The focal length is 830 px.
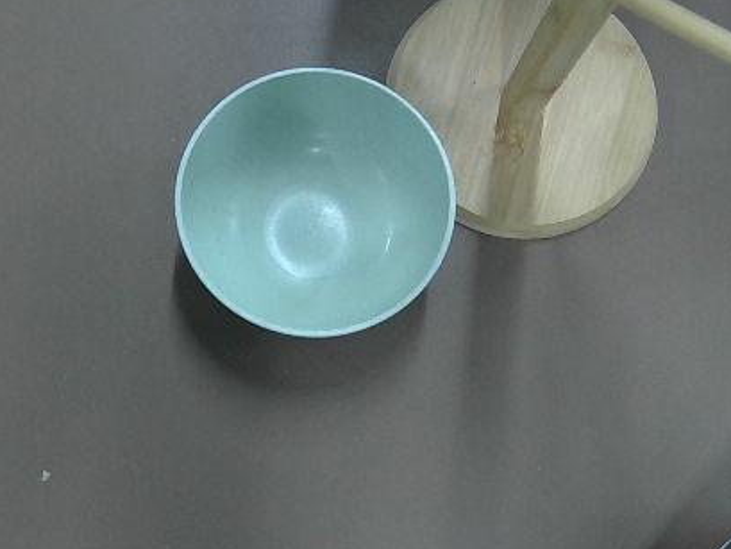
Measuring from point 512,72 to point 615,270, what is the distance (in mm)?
123

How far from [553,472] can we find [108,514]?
22.9 cm

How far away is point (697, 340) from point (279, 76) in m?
0.26

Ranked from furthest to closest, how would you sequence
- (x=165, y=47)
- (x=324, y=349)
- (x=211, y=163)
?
1. (x=165, y=47)
2. (x=324, y=349)
3. (x=211, y=163)

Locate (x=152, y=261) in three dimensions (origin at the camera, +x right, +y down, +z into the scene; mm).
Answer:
(-115, -7, 440)

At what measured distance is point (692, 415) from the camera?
0.44 metres

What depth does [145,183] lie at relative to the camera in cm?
44.9

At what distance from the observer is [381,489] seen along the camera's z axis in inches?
16.65

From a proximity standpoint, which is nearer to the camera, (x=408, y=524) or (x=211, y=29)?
(x=408, y=524)

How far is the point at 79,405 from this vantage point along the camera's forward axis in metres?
0.42

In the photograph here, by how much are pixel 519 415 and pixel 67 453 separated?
0.23m

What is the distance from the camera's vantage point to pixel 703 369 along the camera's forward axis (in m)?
0.45

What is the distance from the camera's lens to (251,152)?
0.42m

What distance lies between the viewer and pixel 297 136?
432 millimetres

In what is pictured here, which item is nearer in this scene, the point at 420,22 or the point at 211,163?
the point at 211,163

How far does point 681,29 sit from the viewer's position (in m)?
0.32

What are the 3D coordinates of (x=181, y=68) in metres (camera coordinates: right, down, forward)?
(-0.104, -0.116, 0.465)

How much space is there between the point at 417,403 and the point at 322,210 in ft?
0.37

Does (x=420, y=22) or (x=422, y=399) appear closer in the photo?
(x=422, y=399)

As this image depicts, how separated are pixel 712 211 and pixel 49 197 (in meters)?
0.36

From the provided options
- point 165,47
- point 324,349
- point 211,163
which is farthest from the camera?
point 165,47

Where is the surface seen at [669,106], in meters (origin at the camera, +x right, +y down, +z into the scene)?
(0.170, -0.094, 0.480)

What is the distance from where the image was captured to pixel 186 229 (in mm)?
390
